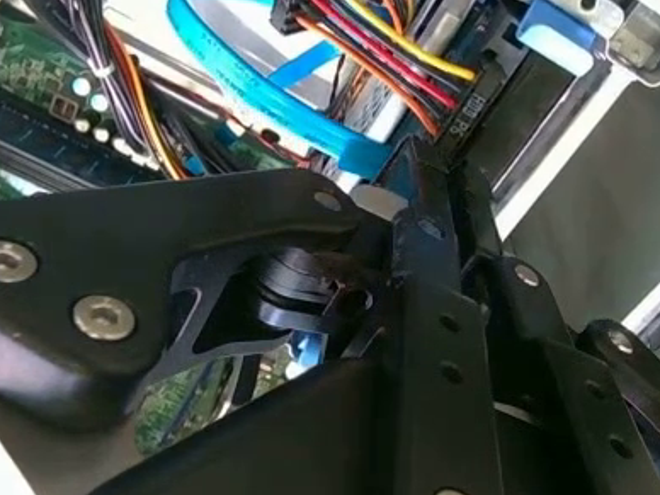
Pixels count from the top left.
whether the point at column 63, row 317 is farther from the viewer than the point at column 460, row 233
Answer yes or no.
No
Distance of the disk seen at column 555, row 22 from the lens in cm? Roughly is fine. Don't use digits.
Fourteen centimetres
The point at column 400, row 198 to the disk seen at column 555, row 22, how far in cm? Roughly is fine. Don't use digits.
Five centimetres
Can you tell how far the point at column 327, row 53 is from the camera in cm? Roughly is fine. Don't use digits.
Twenty-three centimetres
